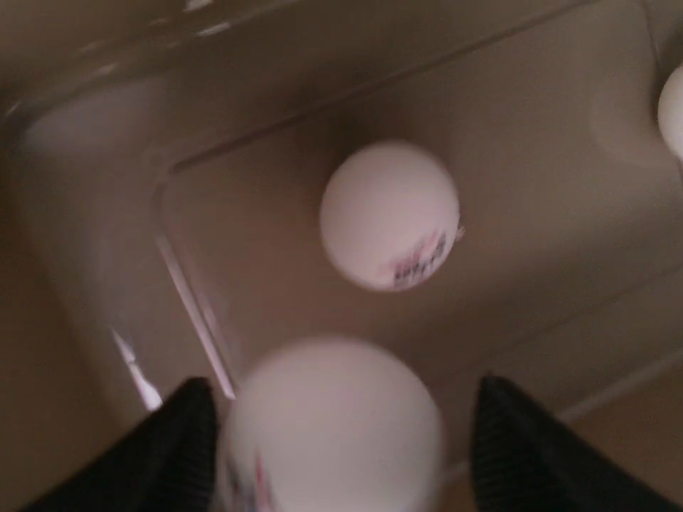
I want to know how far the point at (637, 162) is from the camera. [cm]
22.2 centimetres.

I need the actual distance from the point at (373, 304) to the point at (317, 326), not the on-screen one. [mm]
19 millimetres.

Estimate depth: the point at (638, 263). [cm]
22.7 centimetres.

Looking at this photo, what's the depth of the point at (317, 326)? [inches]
8.0 inches.

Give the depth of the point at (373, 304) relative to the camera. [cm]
20.6 centimetres.

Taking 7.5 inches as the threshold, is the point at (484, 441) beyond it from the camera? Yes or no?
No.

